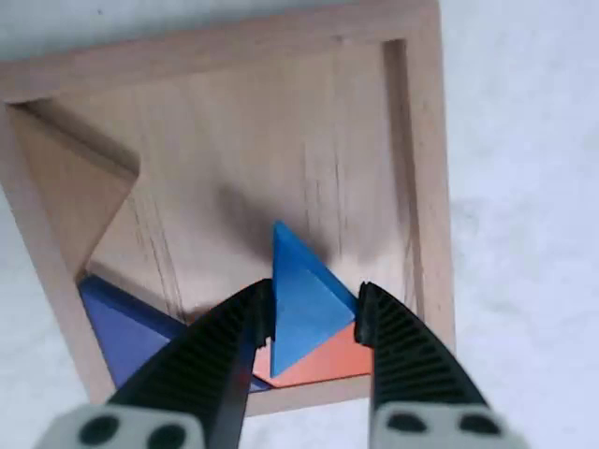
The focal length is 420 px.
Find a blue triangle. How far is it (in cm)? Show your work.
Position in the image: (314, 304)
Opposite edges: (275, 299), (355, 301)
Size in the image = √((355 - 275)² + (301 - 299)²) = 80 px
Real size ≈ 2.2 cm
Depth = focal length × real size / size in the image = 420 × 2.2 / 80 = 11.6 cm
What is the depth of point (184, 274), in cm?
13.3
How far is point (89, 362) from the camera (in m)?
0.133
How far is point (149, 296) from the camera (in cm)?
13.4
